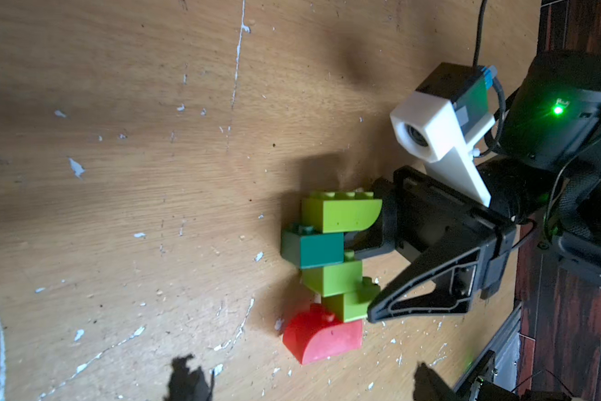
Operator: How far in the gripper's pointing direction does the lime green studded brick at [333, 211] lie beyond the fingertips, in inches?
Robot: 4.8 inches.
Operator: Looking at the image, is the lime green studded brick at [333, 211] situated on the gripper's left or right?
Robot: It's right for the lime green studded brick at [333, 211].
